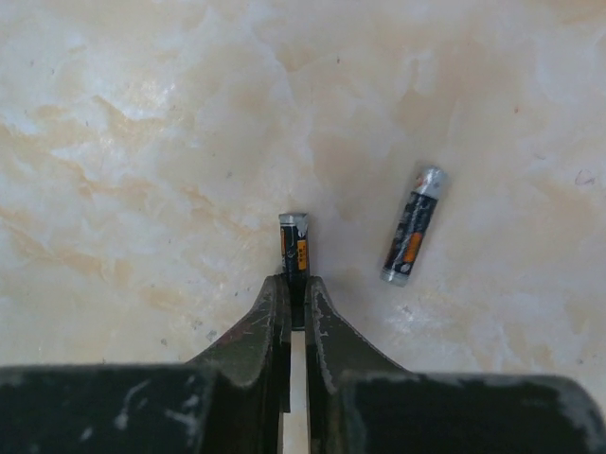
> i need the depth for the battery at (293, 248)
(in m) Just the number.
0.147
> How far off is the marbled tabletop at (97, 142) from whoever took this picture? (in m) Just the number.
0.154
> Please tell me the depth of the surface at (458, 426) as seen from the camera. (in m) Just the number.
0.031
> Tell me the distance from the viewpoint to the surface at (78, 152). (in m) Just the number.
0.155
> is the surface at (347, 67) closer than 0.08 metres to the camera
Nope
